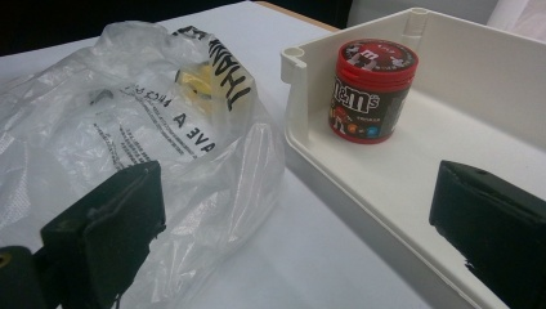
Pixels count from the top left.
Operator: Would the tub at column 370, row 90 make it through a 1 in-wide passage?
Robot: no
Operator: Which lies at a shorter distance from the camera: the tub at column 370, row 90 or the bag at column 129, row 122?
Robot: the tub
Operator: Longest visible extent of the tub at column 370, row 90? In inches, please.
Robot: approx. 3.6 in
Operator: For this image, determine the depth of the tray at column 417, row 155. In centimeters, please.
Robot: approx. 25.3 cm
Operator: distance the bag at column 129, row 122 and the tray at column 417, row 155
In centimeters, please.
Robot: approx. 27.2 cm
